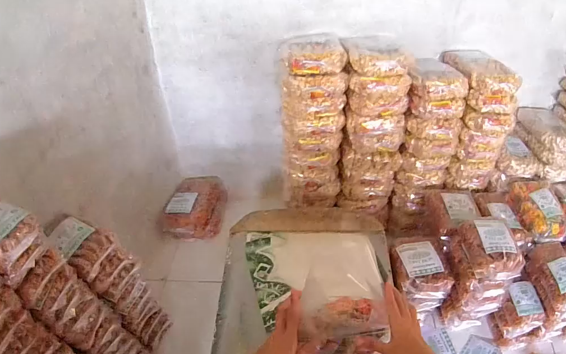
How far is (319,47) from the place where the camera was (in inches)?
32.47

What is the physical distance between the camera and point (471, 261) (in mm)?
683

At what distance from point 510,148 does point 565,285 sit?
477 mm

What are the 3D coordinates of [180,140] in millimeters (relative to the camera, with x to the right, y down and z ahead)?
(-364, -138, 1190)

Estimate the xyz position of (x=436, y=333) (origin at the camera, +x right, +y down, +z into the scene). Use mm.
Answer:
(420, 403, 788)

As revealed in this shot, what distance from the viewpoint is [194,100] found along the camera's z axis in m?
1.119

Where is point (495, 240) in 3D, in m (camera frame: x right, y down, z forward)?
(0.494, 0.127, 0.679)

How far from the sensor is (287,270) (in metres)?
0.780

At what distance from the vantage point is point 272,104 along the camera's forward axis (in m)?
1.110

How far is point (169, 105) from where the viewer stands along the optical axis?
1.099m

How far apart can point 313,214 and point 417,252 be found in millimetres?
273

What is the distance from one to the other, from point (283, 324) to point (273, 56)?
79.5 cm

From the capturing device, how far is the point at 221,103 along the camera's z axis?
3.658ft

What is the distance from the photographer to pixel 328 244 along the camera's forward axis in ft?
2.732

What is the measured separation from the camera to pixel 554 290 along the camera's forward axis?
633 mm
